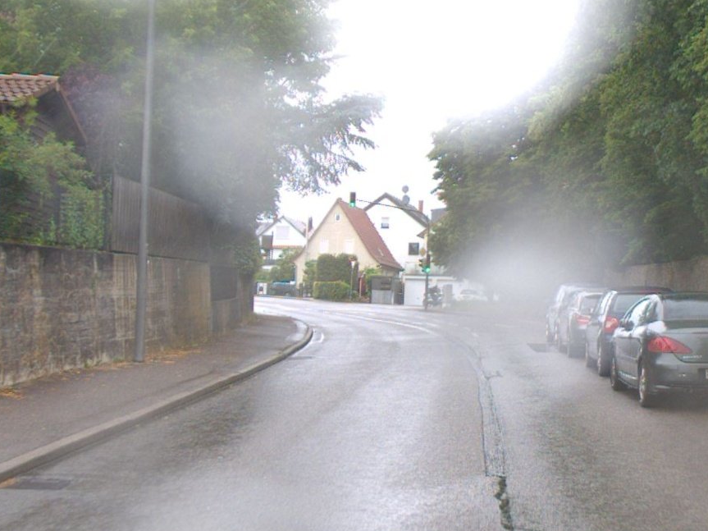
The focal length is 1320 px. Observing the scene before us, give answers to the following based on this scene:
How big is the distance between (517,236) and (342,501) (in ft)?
209

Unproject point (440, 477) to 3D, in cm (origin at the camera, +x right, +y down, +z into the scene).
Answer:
(71, 164, 1078)

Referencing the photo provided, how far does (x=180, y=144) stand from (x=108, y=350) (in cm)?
662

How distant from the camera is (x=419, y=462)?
11.3 m

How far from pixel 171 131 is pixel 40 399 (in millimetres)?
11676

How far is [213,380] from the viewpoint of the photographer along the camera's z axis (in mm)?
19420

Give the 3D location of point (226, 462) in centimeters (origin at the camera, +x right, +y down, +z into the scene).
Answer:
(-109, 161, 1154)

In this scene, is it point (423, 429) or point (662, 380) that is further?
point (662, 380)

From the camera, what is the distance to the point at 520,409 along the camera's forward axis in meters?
16.1

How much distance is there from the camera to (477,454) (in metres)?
12.1

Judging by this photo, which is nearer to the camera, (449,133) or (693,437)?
(693,437)

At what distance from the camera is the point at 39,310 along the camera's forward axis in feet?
59.3

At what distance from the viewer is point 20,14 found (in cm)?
2535

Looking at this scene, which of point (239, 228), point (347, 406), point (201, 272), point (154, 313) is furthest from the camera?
point (239, 228)

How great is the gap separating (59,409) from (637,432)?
21.2 ft

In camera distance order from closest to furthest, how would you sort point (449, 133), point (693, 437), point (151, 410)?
point (693, 437) < point (151, 410) < point (449, 133)

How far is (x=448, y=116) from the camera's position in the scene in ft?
222

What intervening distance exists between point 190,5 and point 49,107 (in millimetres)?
5413

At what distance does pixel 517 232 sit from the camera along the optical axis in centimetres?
7223

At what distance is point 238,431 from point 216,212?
58.1 feet

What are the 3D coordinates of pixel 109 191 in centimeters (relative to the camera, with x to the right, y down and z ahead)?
(-399, -115, 2241)

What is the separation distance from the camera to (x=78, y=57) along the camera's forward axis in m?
26.7

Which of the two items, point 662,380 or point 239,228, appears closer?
point 662,380
